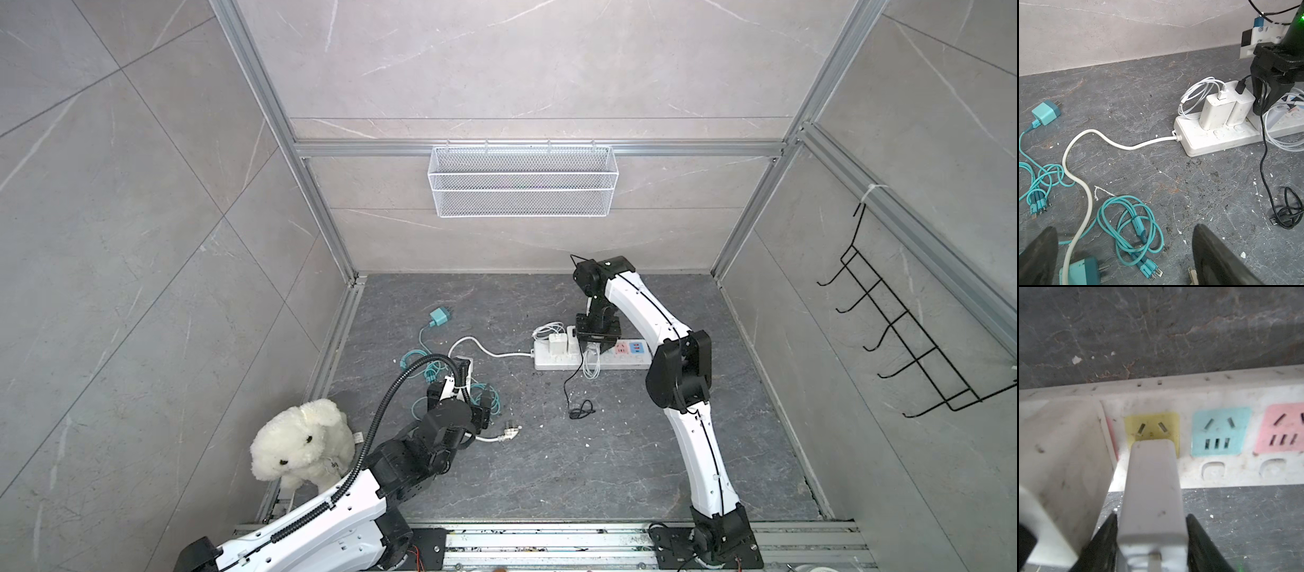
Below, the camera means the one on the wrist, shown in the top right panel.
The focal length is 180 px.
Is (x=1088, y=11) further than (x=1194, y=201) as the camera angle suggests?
Yes

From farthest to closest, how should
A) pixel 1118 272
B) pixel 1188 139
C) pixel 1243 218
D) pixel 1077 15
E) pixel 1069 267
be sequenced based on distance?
pixel 1077 15 > pixel 1188 139 > pixel 1243 218 > pixel 1118 272 > pixel 1069 267

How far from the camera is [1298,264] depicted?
0.282 meters

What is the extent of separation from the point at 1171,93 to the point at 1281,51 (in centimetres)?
23.6

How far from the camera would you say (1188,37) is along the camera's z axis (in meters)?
0.603

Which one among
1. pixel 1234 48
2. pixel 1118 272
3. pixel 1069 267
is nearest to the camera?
pixel 1069 267

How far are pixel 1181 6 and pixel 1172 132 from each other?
1.236 feet

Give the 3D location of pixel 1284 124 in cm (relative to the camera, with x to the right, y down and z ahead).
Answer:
(23.1, -3.3, 40.4)

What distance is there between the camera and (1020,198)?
10.34 inches

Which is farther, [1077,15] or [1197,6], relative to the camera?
[1197,6]

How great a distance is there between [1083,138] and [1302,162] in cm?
41.6

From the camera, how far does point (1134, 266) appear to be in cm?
24.4

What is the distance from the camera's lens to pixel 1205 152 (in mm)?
366

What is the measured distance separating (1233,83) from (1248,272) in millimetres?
337

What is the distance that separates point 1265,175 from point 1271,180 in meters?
0.011

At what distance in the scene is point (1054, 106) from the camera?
0.363m

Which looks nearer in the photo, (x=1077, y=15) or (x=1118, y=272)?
(x=1118, y=272)

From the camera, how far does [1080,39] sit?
47.5 centimetres

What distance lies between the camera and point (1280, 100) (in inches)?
13.62

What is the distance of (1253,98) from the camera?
1.117 ft

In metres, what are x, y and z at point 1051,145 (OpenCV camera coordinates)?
(-0.226, 0.006, 0.332)

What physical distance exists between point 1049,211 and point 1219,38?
2.264ft

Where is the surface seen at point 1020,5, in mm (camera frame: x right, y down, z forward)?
(-341, -312, 367)
